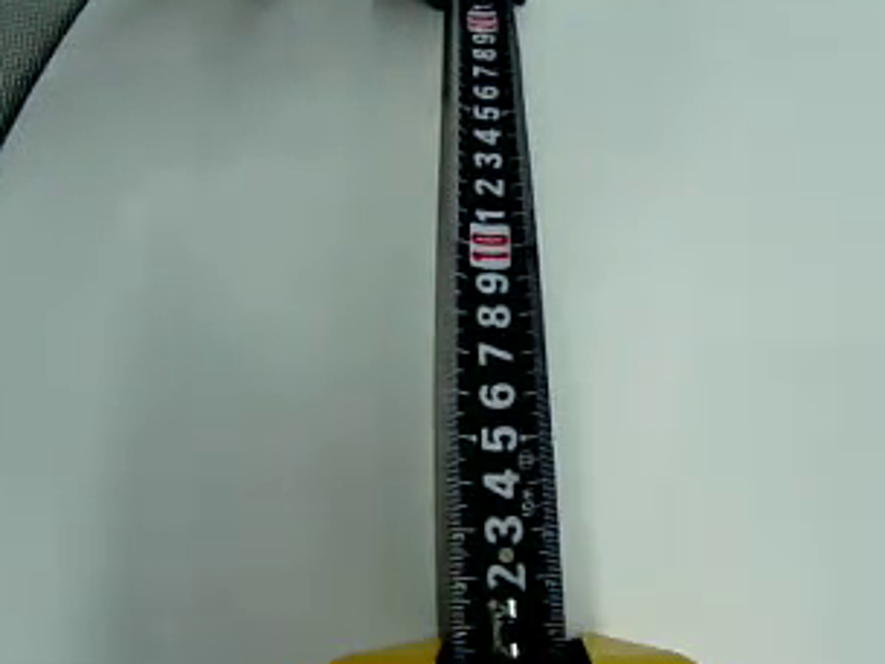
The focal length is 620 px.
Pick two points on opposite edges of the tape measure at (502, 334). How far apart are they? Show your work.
Actual size ≈ 2.2 cm
Opposite edges: (445, 338), (544, 332)
Size in pixels = √((544 - 445)² + (338 - 332)²) = 99 px
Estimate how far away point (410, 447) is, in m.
0.147
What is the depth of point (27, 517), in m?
0.141
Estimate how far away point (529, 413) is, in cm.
13.2
